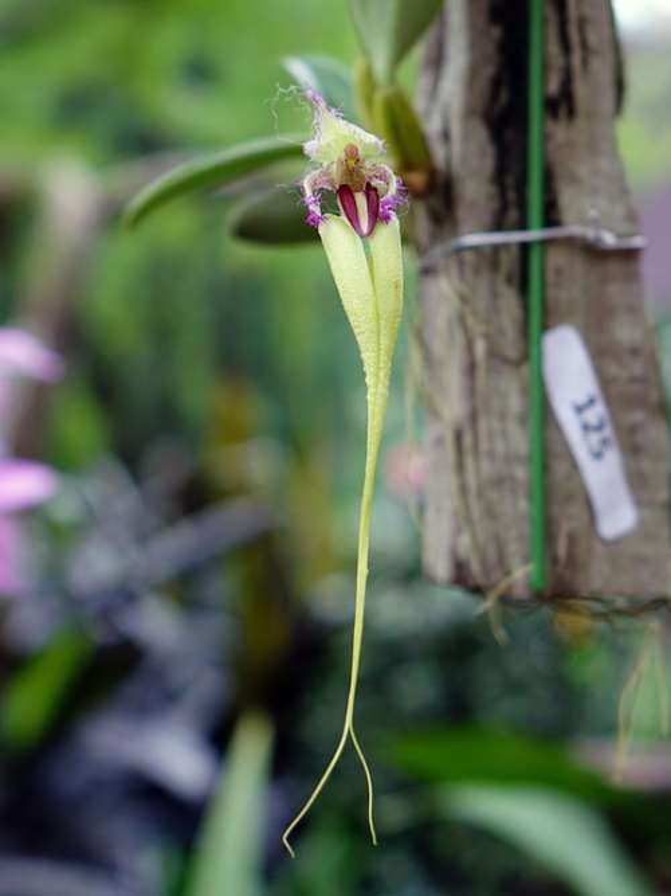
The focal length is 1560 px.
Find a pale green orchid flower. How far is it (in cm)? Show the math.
Pixel: (369, 323)
Edge pixels: (358, 129), (375, 838)
Apparent size = sqrt((375 - 358)^2 + (838 - 129)^2) = 709 px
Physical size: about 13.5 cm
Distance = focal length * physical size / apparent size = 1560 * 13.5 / 709 = 29.7 cm
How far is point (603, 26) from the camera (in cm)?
43.5
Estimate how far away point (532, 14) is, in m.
0.420
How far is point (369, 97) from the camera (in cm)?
43.4
